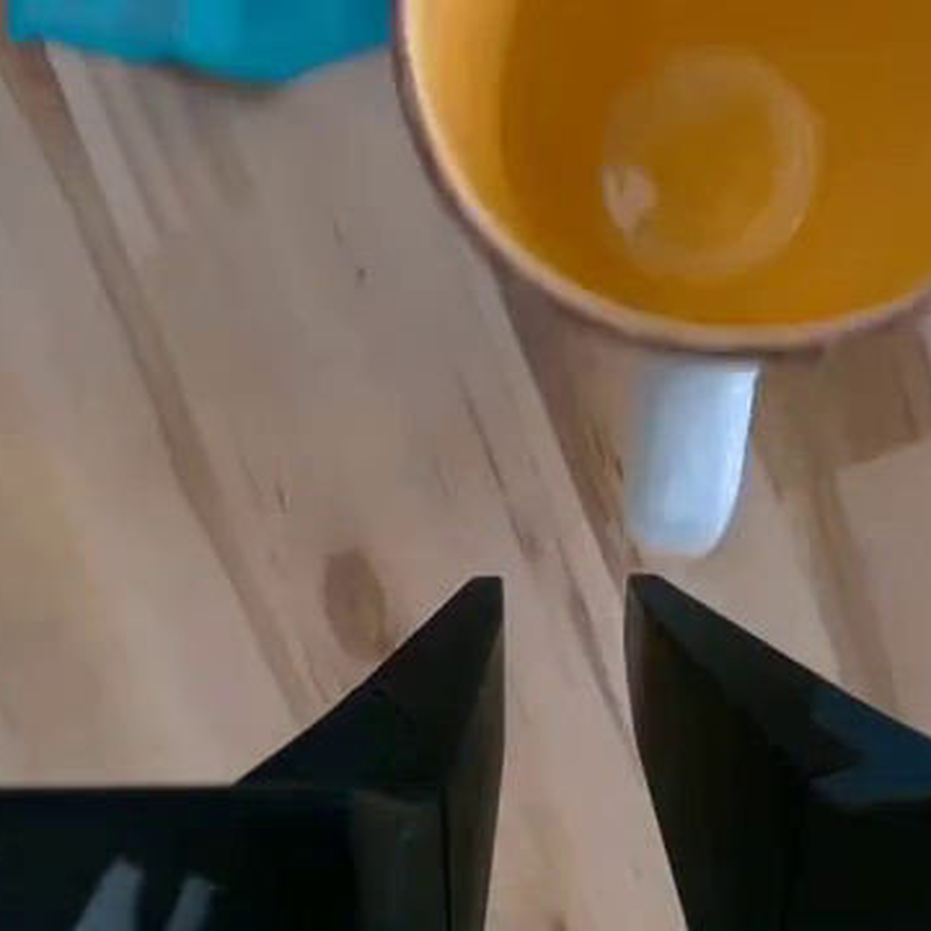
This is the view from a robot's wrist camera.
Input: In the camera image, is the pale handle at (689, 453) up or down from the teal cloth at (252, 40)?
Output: Down
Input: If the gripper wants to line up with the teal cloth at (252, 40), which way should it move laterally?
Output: Left
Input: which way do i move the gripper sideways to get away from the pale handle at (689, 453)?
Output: Left
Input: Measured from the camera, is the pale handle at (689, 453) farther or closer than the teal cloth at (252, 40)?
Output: Closer
